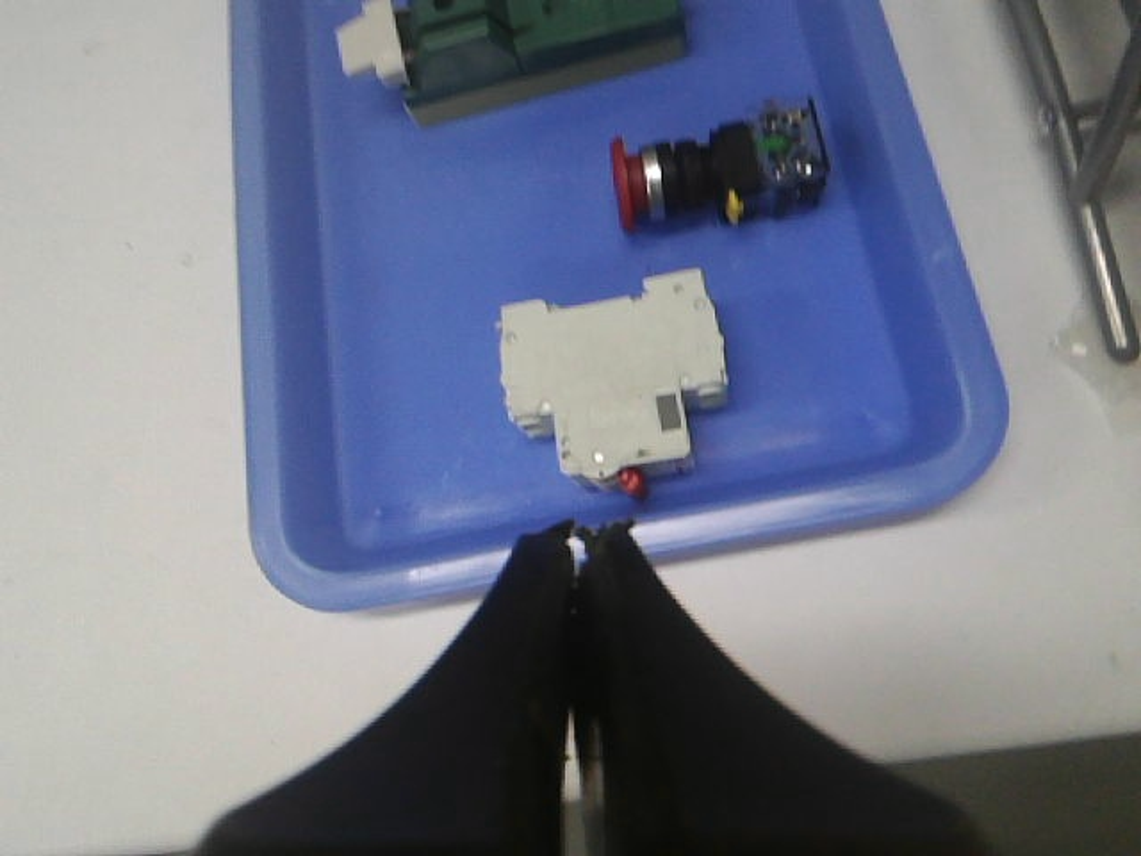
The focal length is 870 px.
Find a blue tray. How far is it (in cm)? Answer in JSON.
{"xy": [389, 232], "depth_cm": 37.2}
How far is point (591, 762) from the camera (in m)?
0.10
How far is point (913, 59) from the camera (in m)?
0.36
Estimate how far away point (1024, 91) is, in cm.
34.2
